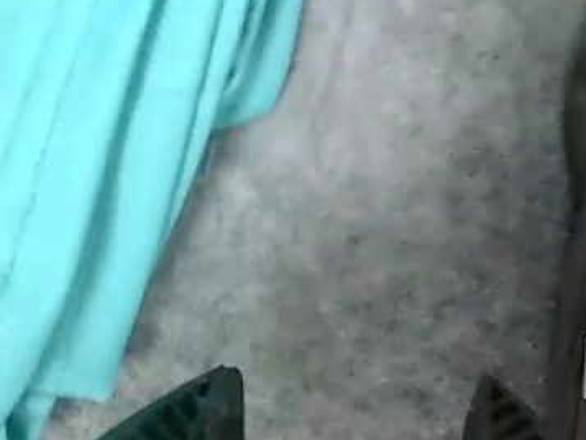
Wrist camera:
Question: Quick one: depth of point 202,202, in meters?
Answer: approx. 0.162 m

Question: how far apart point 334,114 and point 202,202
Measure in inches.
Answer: approx. 1.4 in

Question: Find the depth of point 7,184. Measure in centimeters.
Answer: approx. 15.0 cm

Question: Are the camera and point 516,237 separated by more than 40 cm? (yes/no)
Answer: no

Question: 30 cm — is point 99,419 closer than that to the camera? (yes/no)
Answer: yes

